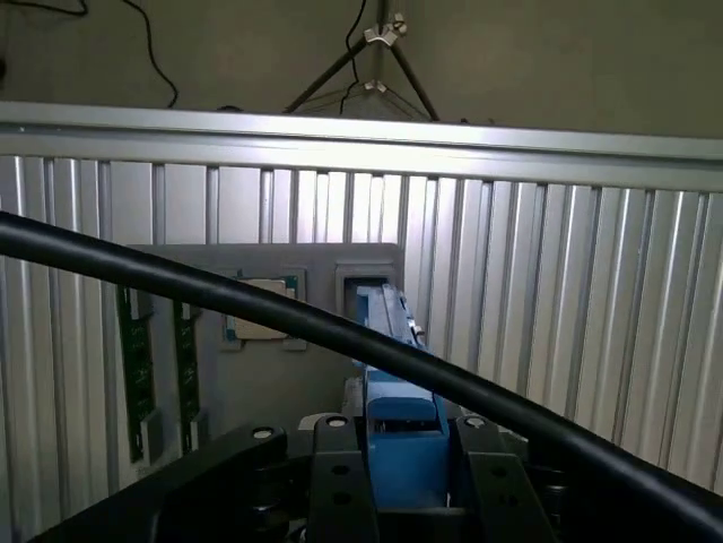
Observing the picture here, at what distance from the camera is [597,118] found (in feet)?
3.86

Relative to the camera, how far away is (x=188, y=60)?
1.15 meters

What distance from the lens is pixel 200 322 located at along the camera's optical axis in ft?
1.07

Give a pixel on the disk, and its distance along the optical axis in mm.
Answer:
[400,447], 106 mm

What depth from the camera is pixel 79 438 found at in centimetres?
34.6

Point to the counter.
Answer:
(564, 341)

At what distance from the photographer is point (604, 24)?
1.17 m

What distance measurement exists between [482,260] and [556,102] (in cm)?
104.8

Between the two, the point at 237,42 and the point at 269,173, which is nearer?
the point at 269,173

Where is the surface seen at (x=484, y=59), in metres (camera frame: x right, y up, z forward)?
(0.325, 0.573, 1.166)

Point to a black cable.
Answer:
(338, 334)

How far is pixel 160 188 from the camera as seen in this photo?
0.32m

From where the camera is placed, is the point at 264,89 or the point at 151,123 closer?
the point at 151,123

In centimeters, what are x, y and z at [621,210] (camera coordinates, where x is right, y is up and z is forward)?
(19.4, 4.9, 32.7)

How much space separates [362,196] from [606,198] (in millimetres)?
180

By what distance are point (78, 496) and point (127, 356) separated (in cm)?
14.3

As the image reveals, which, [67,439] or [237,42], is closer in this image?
[67,439]

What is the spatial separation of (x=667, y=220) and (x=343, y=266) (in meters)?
0.24

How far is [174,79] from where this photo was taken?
1.15 meters

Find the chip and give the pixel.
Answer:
(255, 330)

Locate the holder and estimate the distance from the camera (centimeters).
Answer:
(282, 385), 33.3 centimeters

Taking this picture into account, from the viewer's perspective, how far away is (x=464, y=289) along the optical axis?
0.33 m
